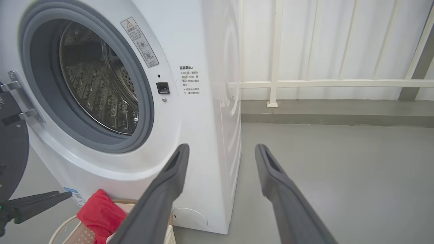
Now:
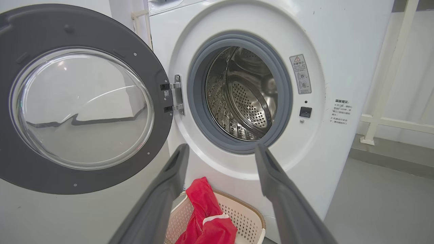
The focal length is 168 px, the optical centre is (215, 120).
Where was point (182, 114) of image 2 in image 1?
[41, 121]
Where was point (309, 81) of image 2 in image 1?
[151, 50]
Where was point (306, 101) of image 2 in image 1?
[158, 75]
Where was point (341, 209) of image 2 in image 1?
[255, 172]
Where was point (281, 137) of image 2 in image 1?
[153, 122]
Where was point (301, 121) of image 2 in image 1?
[163, 100]
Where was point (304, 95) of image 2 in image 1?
[154, 68]
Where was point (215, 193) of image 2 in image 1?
[117, 203]
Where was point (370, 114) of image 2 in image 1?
[269, 80]
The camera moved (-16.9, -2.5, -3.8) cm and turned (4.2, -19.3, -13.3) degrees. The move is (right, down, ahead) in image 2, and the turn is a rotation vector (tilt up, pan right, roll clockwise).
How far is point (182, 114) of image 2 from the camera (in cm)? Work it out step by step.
Match in image 1: (41, 121)
Lens distortion: too large to triangulate
Estimated depth ≈ 59.5 cm
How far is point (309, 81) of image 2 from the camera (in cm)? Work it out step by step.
Match in image 1: (151, 50)
Lens distortion: small
With the camera's turn undone = (151, 50) rotated by (-4.2, 19.3, 13.3) degrees = (226, 62)
Shift in x = 226 - 309 = -83 px
Pixels from centre = 226 - 215 = 11 px
Depth = (focal length · move right - pixels from centre · move ahead) / shift = (168 · (-16.9) - 11 · (-3.8)) / (-83) = (-2839.2 - (-41.8)) / (-83) = -2797.4 / (-83) = 33.7 cm
